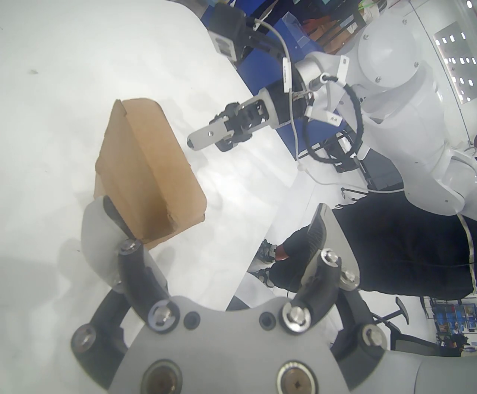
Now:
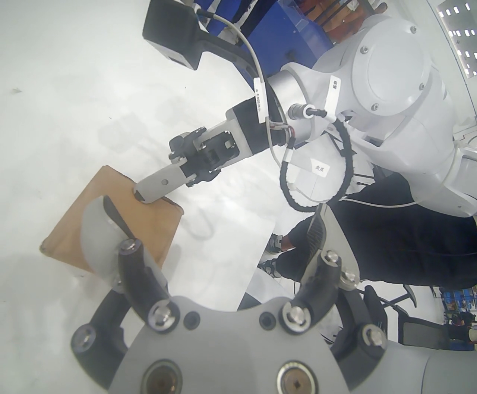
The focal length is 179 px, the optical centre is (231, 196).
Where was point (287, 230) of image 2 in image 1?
[281, 240]
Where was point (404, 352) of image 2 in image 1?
[397, 358]
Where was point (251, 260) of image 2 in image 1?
[247, 257]
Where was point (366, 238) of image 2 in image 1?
[360, 247]
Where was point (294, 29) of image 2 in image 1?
[296, 45]
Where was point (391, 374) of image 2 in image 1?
[384, 379]
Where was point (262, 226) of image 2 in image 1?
[259, 225]
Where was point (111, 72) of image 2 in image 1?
[124, 67]
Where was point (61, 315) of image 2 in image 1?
[54, 290]
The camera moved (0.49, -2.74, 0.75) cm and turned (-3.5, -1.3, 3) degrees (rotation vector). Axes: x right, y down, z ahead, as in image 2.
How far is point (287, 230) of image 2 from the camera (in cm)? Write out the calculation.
Match in image 1: (281, 240)
Lens distortion: small
Without the rotation = (281, 240) rotated by (3.5, 1.3, -3) degrees = (287, 226)
Shift in y = 226 − 230 = -4 px, too small to triangulate
Depth ≈ 151.8 cm
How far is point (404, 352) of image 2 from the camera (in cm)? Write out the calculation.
Match in image 1: (397, 358)
Lens distortion: too large to triangulate
Depth ≈ 28.7 cm
